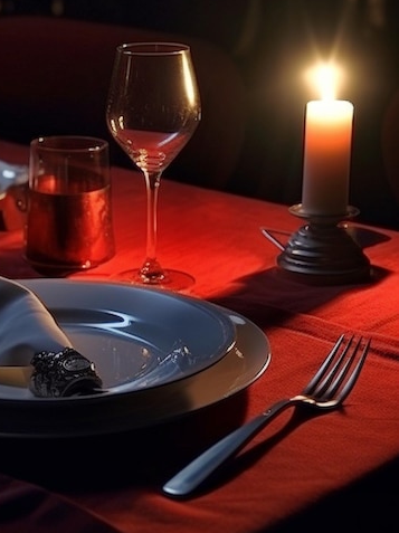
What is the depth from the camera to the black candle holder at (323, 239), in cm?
137.6
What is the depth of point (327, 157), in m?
1.396
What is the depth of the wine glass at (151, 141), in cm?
136.0
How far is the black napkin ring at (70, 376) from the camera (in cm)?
109.0
